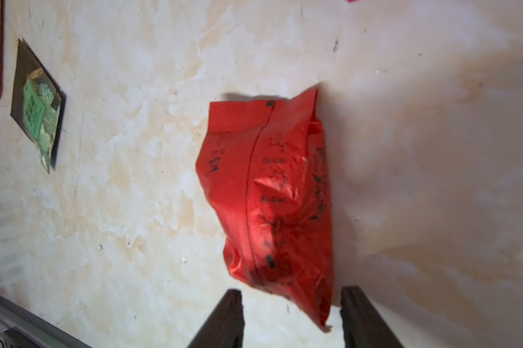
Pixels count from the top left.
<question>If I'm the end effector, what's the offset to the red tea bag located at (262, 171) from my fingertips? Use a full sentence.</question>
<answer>Your fingertips get to the red tea bag located at (262, 171) if you move the hand 10 millimetres left, 50 millimetres up and 13 millimetres forward.</answer>
